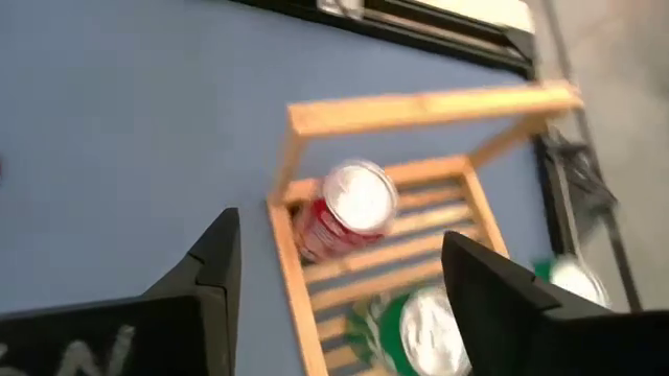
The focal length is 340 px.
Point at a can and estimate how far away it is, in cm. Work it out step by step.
Pixel: (342, 220)
Opposite edges: (323, 179), (363, 246)
Span in the image = √((363 − 323)² + (246 − 179)²) = 78 px
Real span ≈ 6.0 cm
Depth = focal length × real span / span in the image = 340 × 6.0 / 78 = 26.2 cm
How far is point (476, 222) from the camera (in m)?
0.410
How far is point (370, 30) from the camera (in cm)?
46.8
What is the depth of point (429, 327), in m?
0.221
